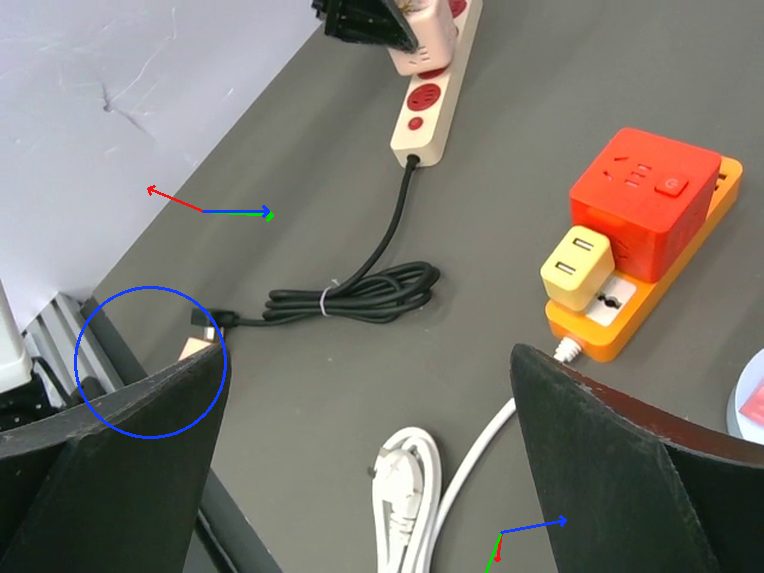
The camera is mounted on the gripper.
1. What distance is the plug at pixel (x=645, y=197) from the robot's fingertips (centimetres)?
19.6 centimetres
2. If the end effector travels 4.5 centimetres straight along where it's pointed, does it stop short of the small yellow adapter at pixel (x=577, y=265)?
yes
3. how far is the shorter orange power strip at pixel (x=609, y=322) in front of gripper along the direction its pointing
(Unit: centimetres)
9.3 centimetres
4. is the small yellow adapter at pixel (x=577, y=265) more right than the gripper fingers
yes
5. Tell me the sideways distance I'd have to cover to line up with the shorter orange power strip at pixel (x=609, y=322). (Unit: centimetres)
14.8 centimetres right
